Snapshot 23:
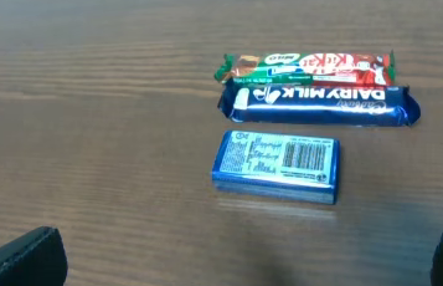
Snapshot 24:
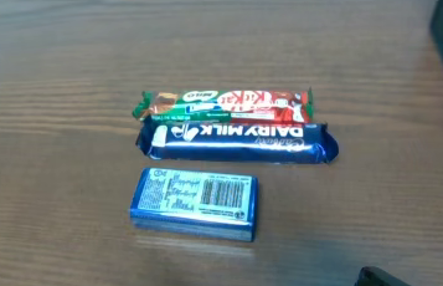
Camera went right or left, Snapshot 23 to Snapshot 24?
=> right
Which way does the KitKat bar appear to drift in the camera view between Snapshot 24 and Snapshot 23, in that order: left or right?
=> right
